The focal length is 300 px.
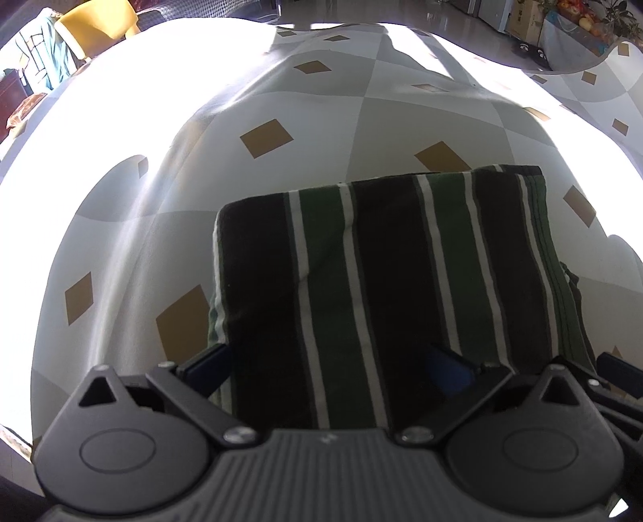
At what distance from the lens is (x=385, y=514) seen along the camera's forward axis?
3.9 centimetres

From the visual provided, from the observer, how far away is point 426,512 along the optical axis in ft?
0.126

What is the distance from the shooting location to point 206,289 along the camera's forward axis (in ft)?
0.676

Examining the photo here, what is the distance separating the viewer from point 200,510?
38 millimetres

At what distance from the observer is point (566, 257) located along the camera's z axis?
210 millimetres

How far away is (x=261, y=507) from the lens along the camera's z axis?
41mm

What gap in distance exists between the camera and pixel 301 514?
0.040 m

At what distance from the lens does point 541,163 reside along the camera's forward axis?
0.271 metres

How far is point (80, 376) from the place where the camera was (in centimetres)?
19.2
